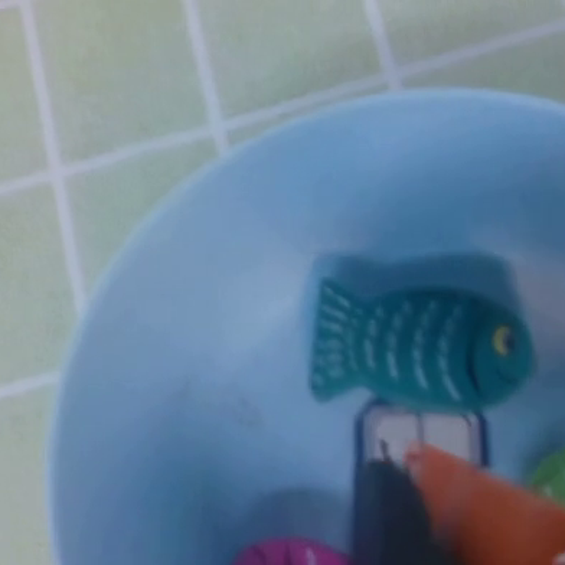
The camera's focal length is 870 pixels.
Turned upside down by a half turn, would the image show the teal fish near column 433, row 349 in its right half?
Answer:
no
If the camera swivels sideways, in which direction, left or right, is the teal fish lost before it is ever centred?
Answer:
left
